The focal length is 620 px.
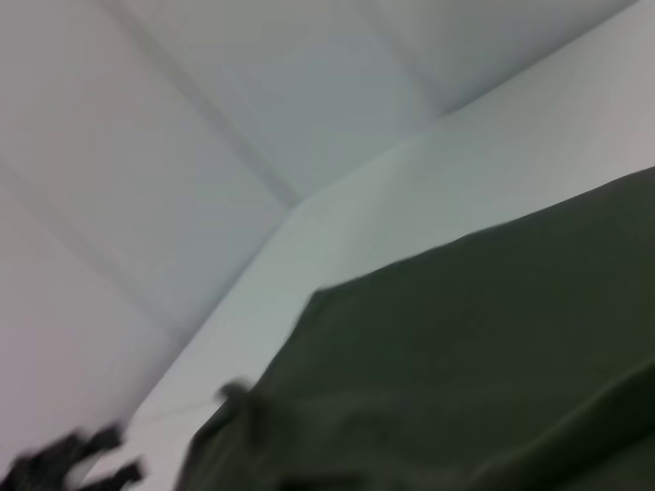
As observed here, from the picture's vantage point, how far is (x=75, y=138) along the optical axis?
101.2 cm

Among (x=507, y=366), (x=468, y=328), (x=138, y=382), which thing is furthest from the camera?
(x=138, y=382)

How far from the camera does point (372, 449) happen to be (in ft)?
1.437

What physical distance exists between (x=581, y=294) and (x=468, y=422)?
118 mm

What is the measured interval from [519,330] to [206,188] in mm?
816

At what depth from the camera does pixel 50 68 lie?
1021 millimetres

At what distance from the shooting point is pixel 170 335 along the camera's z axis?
3.345ft

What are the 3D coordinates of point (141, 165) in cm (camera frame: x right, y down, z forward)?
(-33.2, -14.1, 107.5)

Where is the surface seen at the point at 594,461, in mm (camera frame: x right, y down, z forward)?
(126, 105, 304)

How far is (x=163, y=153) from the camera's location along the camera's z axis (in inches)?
43.66

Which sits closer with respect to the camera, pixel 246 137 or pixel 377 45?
pixel 377 45

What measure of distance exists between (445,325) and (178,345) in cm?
62.6

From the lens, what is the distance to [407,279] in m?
0.638

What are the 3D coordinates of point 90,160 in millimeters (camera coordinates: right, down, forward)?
(-397, -141, 1018)

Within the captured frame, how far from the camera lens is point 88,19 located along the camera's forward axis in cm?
109.1

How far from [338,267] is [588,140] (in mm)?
353

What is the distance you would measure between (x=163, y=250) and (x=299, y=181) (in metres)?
0.358

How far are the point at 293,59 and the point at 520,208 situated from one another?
67.2cm

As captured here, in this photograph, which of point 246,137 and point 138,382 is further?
point 246,137

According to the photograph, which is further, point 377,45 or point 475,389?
point 377,45

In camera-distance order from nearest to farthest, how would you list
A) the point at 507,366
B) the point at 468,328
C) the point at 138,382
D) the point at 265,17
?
the point at 507,366 < the point at 468,328 < the point at 138,382 < the point at 265,17

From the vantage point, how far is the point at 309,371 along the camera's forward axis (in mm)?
619

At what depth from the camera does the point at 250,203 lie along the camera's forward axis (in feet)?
3.943
